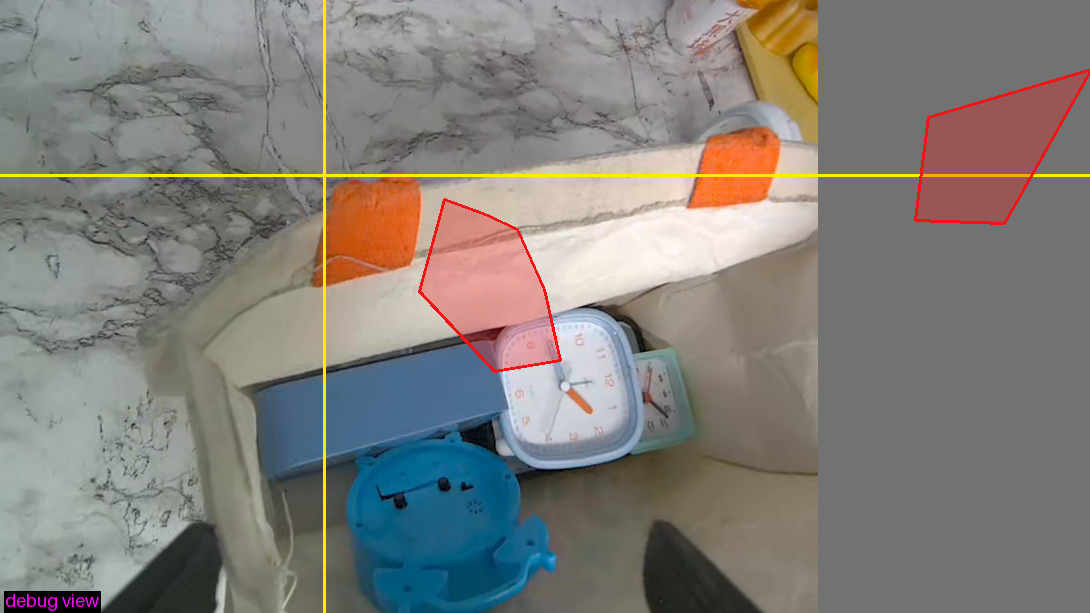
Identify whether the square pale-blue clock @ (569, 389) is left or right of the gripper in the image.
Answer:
right
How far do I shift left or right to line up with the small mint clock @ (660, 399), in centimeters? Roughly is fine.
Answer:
right 17 centimetres
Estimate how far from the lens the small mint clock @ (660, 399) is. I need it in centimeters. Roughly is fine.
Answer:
36 centimetres
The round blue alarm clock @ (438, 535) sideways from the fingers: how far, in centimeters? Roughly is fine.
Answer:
right 1 centimetre
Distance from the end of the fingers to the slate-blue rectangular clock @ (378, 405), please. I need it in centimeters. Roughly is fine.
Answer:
20 centimetres
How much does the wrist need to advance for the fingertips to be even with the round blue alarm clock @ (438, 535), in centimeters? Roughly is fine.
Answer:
13 centimetres
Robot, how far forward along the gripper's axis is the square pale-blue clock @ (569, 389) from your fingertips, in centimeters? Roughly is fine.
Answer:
20 centimetres
